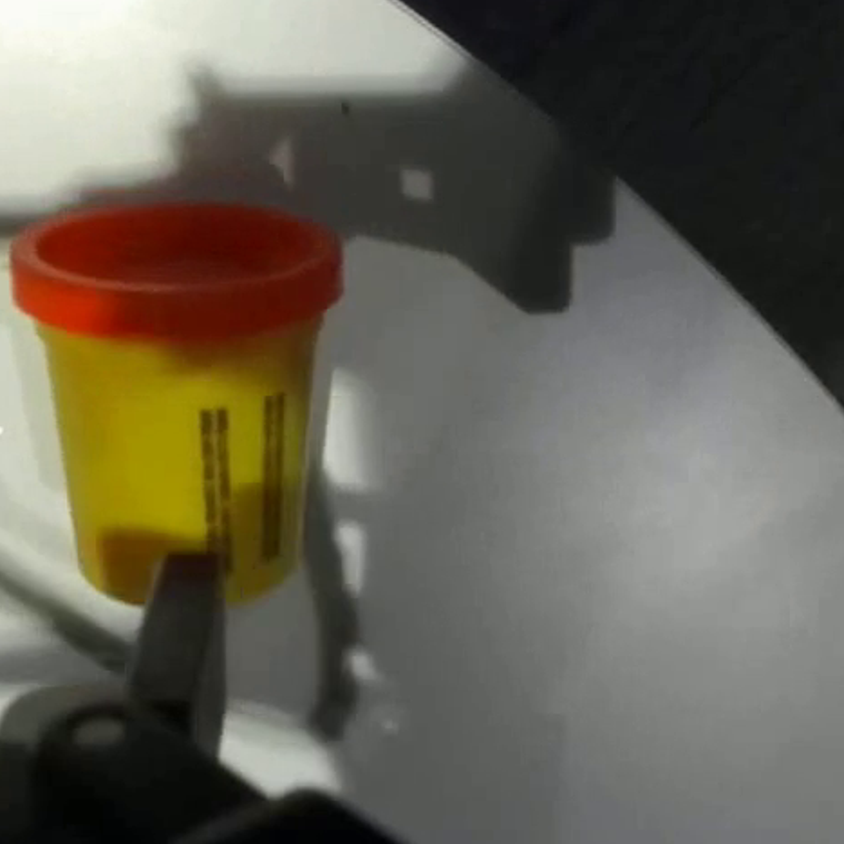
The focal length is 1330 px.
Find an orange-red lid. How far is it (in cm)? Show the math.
Location: (187, 271)
Edge pixels: (11, 271), (340, 271)
Apparent size = 340 - 11 = 329 px
Real size ~ 4.7 cm
Distance from the camera = focal length * real size / apparent size = 1330 * 4.7 / 329 = 19.0 cm
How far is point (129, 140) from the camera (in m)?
0.222
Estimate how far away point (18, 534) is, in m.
0.244
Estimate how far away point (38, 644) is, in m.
0.251
